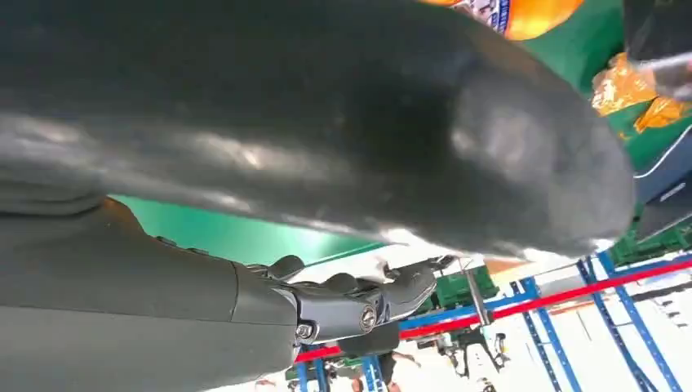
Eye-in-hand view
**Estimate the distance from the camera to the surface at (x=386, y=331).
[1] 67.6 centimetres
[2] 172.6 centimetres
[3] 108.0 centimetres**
3

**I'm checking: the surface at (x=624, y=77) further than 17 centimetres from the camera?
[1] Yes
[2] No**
1

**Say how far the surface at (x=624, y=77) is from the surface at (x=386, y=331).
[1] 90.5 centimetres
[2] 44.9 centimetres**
1

